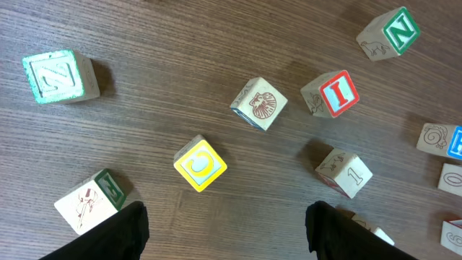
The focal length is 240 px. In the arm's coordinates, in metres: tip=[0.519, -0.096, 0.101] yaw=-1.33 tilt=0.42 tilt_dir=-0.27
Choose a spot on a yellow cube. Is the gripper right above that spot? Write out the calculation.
Yellow cube: pixel (199, 165)
Going straight down, the gripper lands at: (207, 166)
Gap right in the picture: about -0.006 m
Gap up in the picture: about 0.001 m
Picture right, in the arm's axes = (cos(yaw), sin(yaw)) = (cos(-1.33), sin(-1.33)) = (0.238, -0.971)
Picture up, in the arm's axes = (-sin(yaw), cos(yaw)) = (0.971, 0.238)
Move = gap right * picture right + gap up * picture up = -0.006 * (0.238, -0.971) + 0.001 * (0.971, 0.238) = (0.000, 0.006) m
New position = tip + move = (0.519, -0.096) + (0.000, 0.006) = (0.519, -0.090) m
Distance to move = sqrt(0.000^2 + 0.006^2) = 0.006 m
Lined up (within 0.02 m)? 0.006 < 0.02, so yes
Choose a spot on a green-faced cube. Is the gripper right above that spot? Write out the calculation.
Green-faced cube: pixel (390, 33)
Going straight down, the gripper lands at: (207, 166)
Gap right in the picture: about 0.153 m
Gap up in the picture: about 0.107 m
Picture right, in the arm's axes = (cos(yaw), sin(yaw)) = (cos(-1.33), sin(-1.33)) = (0.238, -0.971)
Picture up, in the arm's axes = (-sin(yaw), cos(yaw)) = (0.971, 0.238)
Move = gap right * picture right + gap up * picture up = 0.153 * (0.238, -0.971) + 0.107 * (0.971, 0.238) = (0.140, -0.123) m
New position = tip + move = (0.519, -0.096) + (0.140, -0.123) = (0.659, -0.219) m
Distance to move = sqrt(0.140^2 + (-0.123)^2) = 0.186 m
Lined up (within 0.02 m)? 0.186 >= 0.02, so no
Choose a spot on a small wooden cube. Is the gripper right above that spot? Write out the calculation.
Small wooden cube: pixel (329, 93)
Going straight down, the gripper lands at: (207, 166)
Gap right in the picture: about 0.098 m
Gap up in the picture: about 0.056 m
Picture right, in the arm's axes = (cos(yaw), sin(yaw)) = (cos(-1.33), sin(-1.33)) = (0.238, -0.971)
Picture up, in the arm's axes = (-sin(yaw), cos(yaw)) = (0.971, 0.238)
Move = gap right * picture right + gap up * picture up = 0.098 * (0.238, -0.971) + 0.056 * (0.971, 0.238) = (0.078, -0.082) m
New position = tip + move = (0.519, -0.096) + (0.078, -0.082) = (0.597, -0.178) m
Distance to move = sqrt(0.078^2 + (-0.082)^2) = 0.113 m
Lined up (within 0.02 m)? 0.113 >= 0.02, so no
